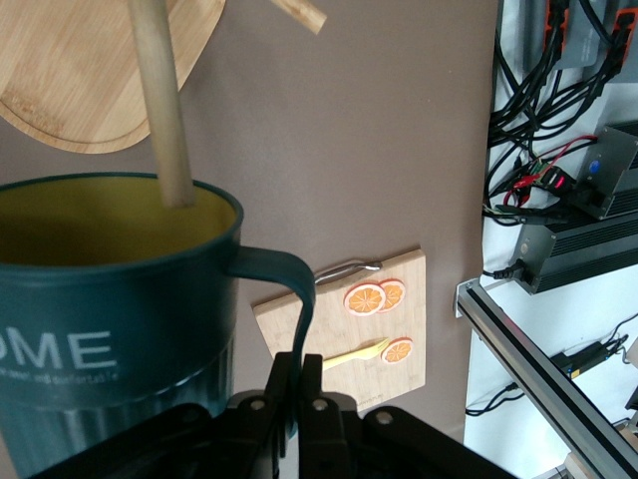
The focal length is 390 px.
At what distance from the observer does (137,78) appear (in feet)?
1.006

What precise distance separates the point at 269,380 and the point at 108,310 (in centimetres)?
6.1

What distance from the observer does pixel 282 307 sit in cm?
49.3

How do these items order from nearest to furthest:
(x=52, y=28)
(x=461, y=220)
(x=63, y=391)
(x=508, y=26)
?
(x=63, y=391) < (x=52, y=28) < (x=508, y=26) < (x=461, y=220)

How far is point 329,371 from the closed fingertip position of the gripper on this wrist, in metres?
0.460

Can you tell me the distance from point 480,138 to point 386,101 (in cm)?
13.9

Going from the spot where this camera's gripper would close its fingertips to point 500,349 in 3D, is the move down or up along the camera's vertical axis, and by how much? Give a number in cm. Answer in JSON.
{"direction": "down", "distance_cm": 8.3}

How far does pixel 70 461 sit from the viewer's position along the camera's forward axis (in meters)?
0.091

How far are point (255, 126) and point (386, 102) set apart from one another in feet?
0.444

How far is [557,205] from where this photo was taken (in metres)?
0.553

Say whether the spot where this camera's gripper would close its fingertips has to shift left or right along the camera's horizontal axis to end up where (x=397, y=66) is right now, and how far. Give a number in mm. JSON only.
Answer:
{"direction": "right", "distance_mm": 84}

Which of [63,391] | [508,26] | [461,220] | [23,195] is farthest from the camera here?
[461,220]

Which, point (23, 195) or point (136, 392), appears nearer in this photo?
point (136, 392)

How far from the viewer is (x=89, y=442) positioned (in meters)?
0.113

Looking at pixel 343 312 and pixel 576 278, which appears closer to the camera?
pixel 343 312

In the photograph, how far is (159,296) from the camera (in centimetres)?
10.3

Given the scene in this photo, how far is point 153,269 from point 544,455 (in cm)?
161.4

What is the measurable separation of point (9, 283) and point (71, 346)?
2.1cm

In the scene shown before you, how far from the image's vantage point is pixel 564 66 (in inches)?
15.38

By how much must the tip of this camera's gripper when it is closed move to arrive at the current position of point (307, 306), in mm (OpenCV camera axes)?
(5, -41, -34)

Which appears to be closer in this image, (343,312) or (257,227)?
(257,227)

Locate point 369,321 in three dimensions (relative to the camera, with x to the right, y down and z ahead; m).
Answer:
(0.069, 0.113, 0.563)

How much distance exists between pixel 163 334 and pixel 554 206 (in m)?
0.589

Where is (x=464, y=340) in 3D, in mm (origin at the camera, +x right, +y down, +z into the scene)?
(259, 177, 702)

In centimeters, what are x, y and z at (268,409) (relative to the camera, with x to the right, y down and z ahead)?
(-1.6, 5.0, 11.6)

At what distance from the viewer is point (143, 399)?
0.370ft

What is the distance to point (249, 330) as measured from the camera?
0.520 metres
